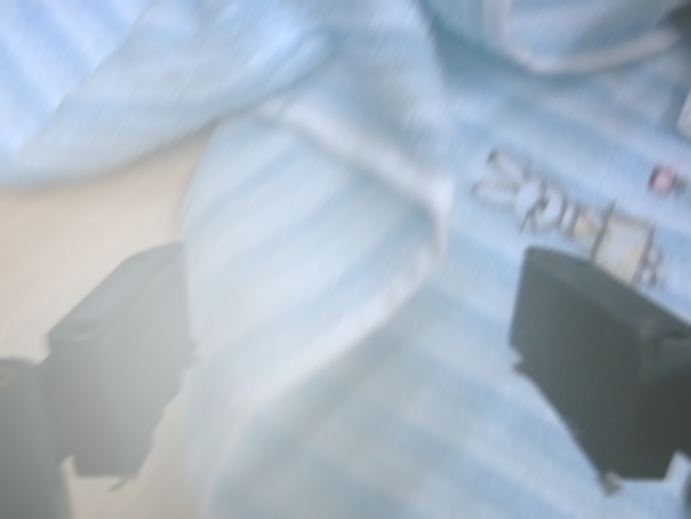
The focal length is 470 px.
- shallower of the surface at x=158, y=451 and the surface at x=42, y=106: surface at x=158, y=451
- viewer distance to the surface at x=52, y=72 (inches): 5.9
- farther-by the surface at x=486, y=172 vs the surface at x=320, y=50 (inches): 0.9
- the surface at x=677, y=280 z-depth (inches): 6.0
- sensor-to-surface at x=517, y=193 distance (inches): 6.2
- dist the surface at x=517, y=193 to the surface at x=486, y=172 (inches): 0.5
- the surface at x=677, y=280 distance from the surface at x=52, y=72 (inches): 8.4
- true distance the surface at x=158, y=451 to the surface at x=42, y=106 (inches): 4.6
